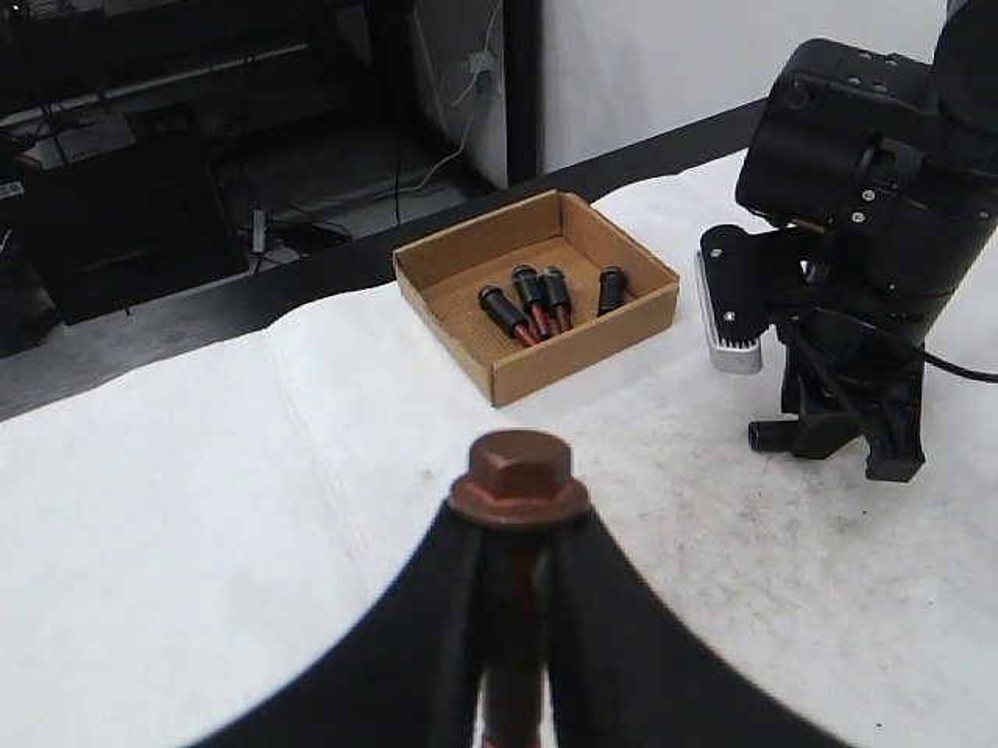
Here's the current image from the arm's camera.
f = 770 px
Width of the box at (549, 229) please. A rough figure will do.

about 17 centimetres

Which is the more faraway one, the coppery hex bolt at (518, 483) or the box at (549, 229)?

the box

